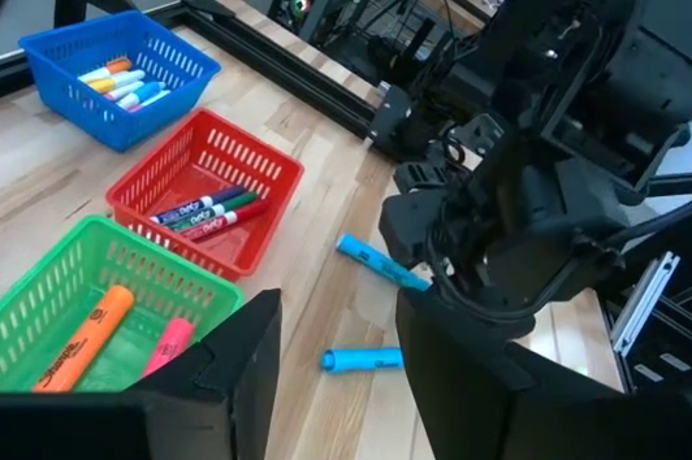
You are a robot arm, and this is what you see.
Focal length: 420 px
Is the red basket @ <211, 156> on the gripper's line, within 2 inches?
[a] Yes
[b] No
b
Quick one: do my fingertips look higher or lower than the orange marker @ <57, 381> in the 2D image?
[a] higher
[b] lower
a
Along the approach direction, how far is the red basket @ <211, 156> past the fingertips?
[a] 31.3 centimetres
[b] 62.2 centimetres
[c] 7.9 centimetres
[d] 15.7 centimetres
a
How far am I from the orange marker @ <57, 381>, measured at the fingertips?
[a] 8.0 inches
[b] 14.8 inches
a
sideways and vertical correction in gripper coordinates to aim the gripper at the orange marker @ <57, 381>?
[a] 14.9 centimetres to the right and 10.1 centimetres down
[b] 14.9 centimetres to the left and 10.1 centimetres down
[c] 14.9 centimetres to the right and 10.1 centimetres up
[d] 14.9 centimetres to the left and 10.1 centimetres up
b
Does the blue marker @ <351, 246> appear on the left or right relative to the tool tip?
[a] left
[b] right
b
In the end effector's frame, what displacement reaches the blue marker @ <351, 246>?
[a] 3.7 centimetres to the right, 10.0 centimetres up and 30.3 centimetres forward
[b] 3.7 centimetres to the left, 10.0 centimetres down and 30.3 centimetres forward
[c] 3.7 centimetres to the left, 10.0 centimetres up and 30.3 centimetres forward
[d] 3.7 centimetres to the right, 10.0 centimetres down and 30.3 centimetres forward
d
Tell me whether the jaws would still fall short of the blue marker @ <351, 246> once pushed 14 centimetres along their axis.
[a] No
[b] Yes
b
